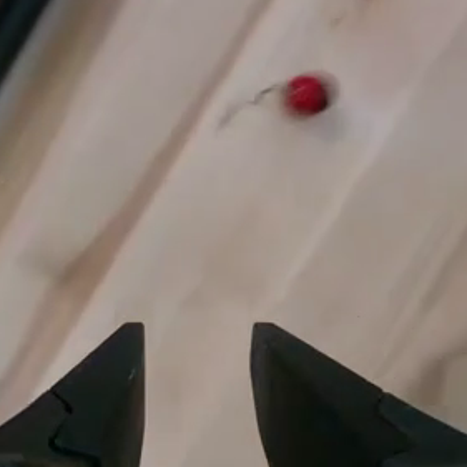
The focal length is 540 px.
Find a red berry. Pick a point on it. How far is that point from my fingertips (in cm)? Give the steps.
Where the fingertips would meet: pixel (208, 351), depth ≈ 11.0 cm
Red berry: pixel (308, 88), depth ≈ 26.3 cm
Forward = object depth − fingertip depth = 26.3 − 11.0 = 15.3 cm
Right of the fingertips ≈ 6.3 cm
Down from the fingertips ≈ -10.1 cm
Distance = √(forward² + right² + down²) = √(15.3² + 6.3² + (-10.1)²) = 19.4 cm
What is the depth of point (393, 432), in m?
0.06
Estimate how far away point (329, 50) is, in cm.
27.4
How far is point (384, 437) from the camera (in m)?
0.06
